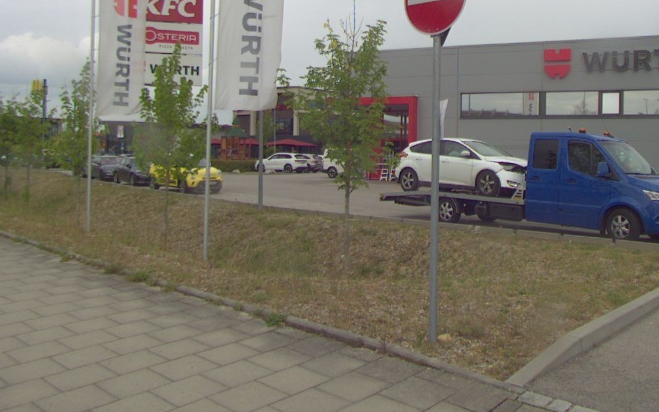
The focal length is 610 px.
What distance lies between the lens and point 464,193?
15131 millimetres

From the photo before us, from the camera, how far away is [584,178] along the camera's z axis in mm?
12732

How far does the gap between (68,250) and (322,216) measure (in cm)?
990

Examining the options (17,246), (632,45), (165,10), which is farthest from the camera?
(165,10)

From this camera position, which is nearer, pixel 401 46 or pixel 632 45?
pixel 632 45

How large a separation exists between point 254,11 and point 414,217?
6325 mm

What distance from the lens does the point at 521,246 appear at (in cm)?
1156

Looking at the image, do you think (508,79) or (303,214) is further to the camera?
(508,79)

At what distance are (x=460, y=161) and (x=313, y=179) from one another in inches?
799

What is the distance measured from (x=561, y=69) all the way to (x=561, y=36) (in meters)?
1.41

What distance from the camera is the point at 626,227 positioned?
12072 mm

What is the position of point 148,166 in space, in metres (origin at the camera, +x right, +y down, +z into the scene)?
(-4.75, -1.04, 16.47)

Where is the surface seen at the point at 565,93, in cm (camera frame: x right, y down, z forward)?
(1065, -488, 2691)

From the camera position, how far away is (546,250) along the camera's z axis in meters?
10.8

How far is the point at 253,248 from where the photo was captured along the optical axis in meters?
16.3

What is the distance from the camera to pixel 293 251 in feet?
51.1

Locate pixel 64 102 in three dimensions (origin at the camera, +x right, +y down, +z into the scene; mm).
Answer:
(-8942, -3391, 21091)

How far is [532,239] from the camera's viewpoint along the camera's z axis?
496 inches

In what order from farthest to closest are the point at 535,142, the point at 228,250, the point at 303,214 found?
the point at 303,214, the point at 228,250, the point at 535,142

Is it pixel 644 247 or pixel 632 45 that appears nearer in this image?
pixel 644 247

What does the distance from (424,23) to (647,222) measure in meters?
9.19

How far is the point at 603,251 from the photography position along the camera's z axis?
1019 cm

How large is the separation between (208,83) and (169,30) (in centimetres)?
5848
